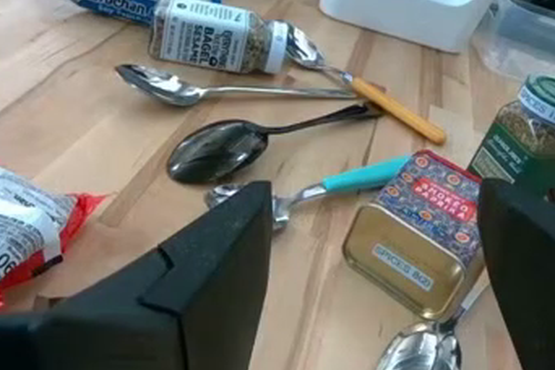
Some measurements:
<question>Which way — left or right — should the gripper slide to line up with the jar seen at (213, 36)?</question>
<answer>Left</answer>
<question>Is a 490 mm forward movement of the gripper going to undershoot the jar with the fingertips? Return a boolean.</question>
<answer>False</answer>
